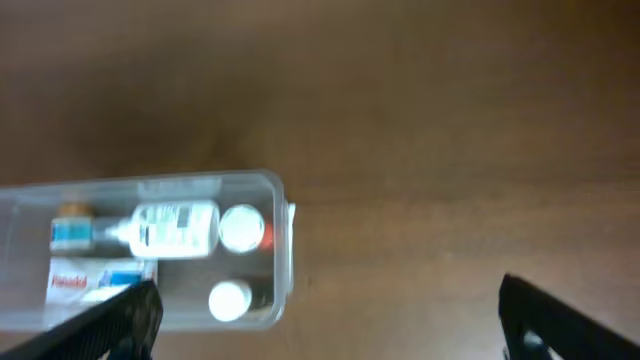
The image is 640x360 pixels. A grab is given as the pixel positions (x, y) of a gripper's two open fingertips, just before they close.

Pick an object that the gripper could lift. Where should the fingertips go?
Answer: [[231, 267], [250, 325]]

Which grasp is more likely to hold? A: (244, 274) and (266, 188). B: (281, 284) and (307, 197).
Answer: A

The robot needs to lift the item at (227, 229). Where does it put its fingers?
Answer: [[248, 264], [259, 197]]

